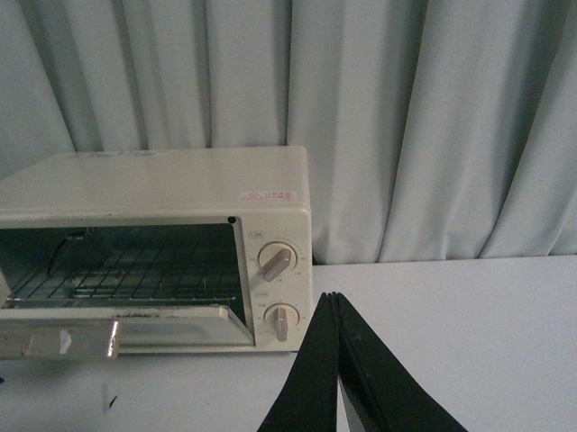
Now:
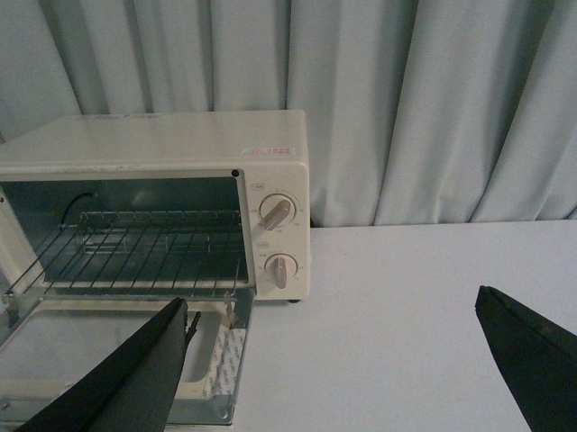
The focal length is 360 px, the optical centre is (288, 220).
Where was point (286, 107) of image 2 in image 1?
[286, 142]
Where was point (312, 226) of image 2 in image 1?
[314, 265]
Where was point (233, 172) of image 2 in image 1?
[230, 219]
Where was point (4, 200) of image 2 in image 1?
out of view
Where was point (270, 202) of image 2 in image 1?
[269, 250]
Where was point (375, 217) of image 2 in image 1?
[380, 253]
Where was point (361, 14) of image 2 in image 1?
[363, 51]
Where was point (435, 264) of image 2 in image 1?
[445, 306]
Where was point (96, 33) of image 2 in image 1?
[91, 71]
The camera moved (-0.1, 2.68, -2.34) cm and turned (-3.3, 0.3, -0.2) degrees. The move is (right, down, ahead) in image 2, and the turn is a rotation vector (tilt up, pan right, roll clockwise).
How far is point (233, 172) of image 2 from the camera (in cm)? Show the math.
Match in image 1: (230, 219)
Lens distortion: small
Corrected for the turn = (230, 219) rotated by (3.3, -0.3, 0.2) degrees = (228, 198)
Shift in y = 198 - 172 = 26 px
Pixels from centre = 198 - 220 = -22 px
Depth = (focal length × move down - pixels from centre × move ahead) / shift = (360 × 2.68 - (-22) × (-2.34)) / 26 = (964.8 - 51.48) / 26 = 913.32 / 26 = 35.1 cm
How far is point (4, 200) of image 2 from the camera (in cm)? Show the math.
Match in image 1: out of view, so can't triangulate
Estimated depth ≈ 38.2 cm
